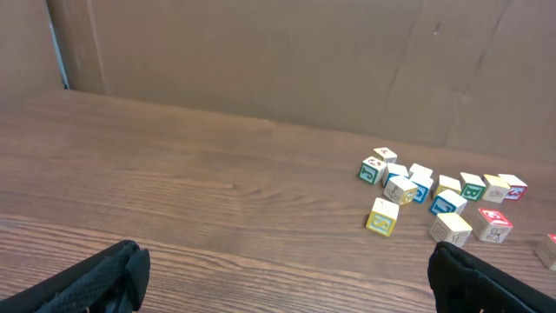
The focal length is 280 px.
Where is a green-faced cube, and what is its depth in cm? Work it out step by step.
Location: (371, 172)
Edge pixels: (361, 164), (382, 175)
Span in pixels = sqrt((382 - 361)**2 + (175 - 164)**2) = 24 px
True span ~ 3.5 cm
Depth = focal length * true span / span in pixels = 280 * 3.5 / 24 = 40.8 cm
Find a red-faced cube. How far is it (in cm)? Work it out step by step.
Location: (491, 224)
Edge pixels: (488, 240), (493, 210)
Span in pixels = sqrt((493 - 488)**2 + (240 - 210)**2) = 30 px
True span ~ 4.1 cm
Depth = focal length * true span / span in pixels = 280 * 4.1 / 30 = 38.3 cm
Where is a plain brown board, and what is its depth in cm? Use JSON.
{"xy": [29, 70], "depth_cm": 58.6}
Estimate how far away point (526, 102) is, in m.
0.55
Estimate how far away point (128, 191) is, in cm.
36.4
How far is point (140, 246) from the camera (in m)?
0.29
